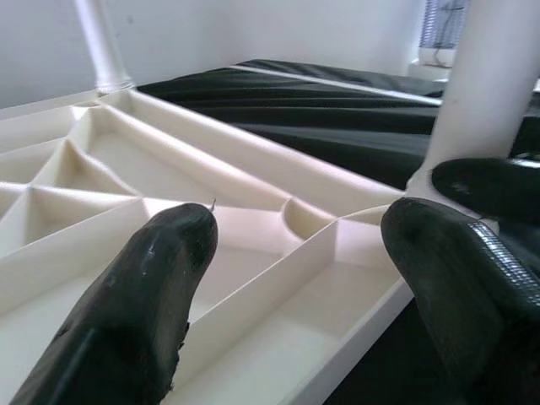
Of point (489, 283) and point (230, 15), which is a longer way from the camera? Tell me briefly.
Point (230, 15) is deeper.

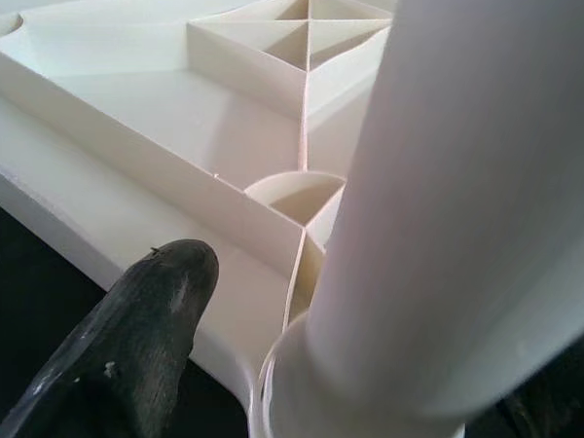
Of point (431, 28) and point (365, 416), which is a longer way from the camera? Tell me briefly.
Point (365, 416) is deeper.

